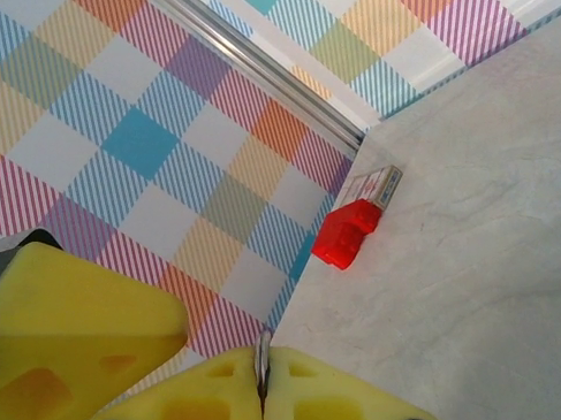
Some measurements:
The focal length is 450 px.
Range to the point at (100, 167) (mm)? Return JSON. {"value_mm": 633}
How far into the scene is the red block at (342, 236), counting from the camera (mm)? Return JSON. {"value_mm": 554}
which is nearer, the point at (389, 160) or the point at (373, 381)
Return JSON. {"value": "point at (373, 381)"}
